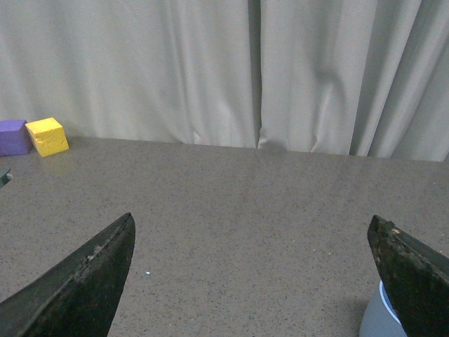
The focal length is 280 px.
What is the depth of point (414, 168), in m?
0.662
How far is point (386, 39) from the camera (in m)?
0.552
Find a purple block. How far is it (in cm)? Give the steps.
Pixel: (14, 135)
Edges: (14, 120), (16, 154)
Apparent size = sqrt((16 - 14)^2 + (154 - 120)^2) = 34 px
Real size ≈ 7.6 cm
Distance = focal length * real size / apparent size = 280 * 7.6 / 34 = 62.6 cm
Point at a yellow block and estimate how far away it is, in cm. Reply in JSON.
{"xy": [47, 135], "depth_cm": 60.0}
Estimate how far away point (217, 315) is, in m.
0.346
